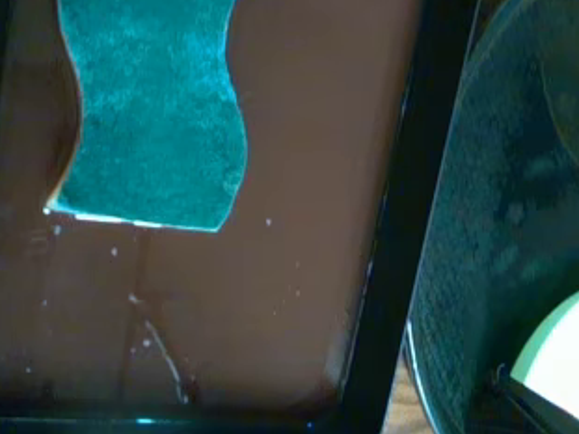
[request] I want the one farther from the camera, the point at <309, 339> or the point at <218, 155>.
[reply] point at <309, 339>
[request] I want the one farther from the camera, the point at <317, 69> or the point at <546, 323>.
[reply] point at <546, 323>
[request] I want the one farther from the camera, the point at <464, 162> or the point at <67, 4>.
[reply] point at <464, 162>
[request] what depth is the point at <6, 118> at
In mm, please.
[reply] 218
